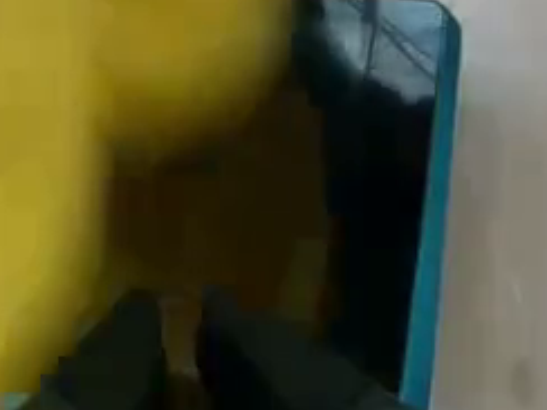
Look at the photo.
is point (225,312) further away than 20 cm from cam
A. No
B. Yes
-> A
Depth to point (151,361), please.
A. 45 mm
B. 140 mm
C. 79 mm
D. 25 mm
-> C
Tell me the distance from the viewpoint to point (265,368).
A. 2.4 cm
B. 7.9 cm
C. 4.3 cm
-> B
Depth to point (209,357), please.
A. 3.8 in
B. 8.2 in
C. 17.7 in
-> A
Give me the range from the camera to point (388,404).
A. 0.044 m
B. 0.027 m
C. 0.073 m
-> C
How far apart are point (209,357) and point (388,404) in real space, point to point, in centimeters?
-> 3.1 cm
